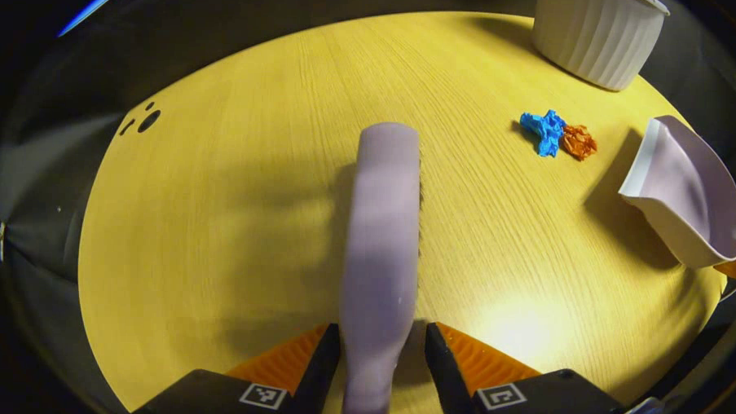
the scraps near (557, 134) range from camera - 18.7 cm.
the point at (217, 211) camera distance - 20.5 cm.
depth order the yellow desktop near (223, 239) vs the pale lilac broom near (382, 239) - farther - The yellow desktop.
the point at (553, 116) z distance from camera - 19.0 cm.
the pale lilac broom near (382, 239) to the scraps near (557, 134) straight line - 20.5 cm.
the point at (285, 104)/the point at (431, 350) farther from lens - The point at (285, 104).
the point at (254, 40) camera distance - 32.9 cm.
